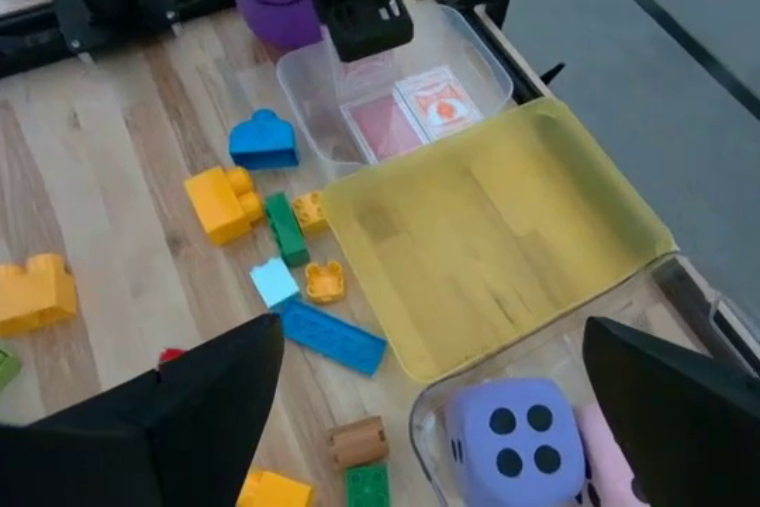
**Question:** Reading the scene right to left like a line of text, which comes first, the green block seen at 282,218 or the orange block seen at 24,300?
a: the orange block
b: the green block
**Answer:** b

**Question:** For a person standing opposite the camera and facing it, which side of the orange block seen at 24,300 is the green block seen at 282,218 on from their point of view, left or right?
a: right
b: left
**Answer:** b

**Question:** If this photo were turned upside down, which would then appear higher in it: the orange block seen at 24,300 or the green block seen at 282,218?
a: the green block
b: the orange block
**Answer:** b

